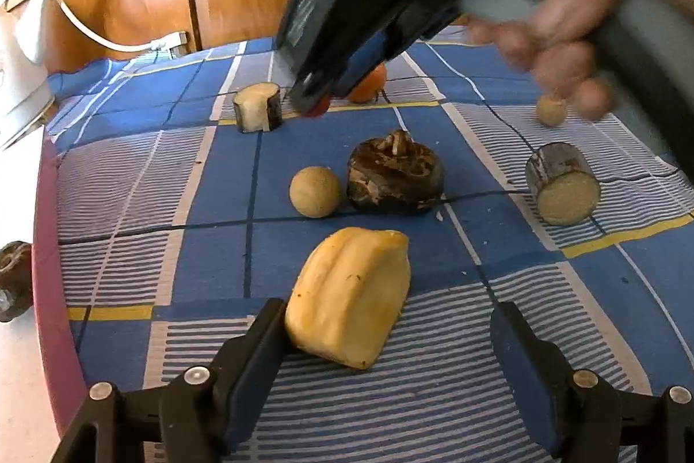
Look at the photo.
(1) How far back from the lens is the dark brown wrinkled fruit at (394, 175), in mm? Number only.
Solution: 155
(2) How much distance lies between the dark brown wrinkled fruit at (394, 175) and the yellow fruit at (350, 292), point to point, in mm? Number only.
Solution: 69
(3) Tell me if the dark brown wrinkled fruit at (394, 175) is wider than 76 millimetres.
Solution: no
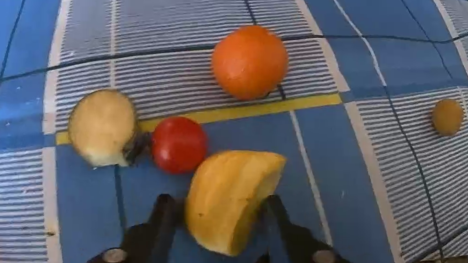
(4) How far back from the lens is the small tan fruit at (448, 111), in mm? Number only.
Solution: 143
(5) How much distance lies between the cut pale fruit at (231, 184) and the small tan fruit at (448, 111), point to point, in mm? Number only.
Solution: 158
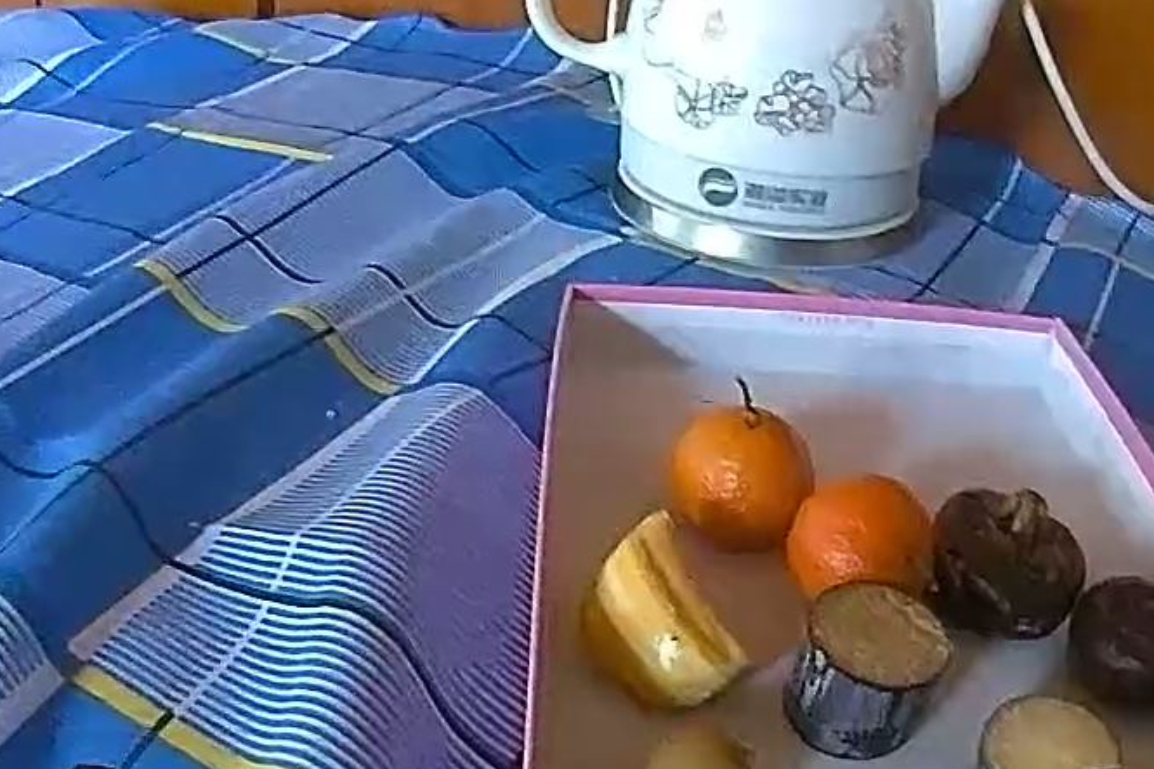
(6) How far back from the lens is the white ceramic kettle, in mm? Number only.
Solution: 409
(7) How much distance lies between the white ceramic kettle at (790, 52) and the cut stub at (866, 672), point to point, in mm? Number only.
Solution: 280
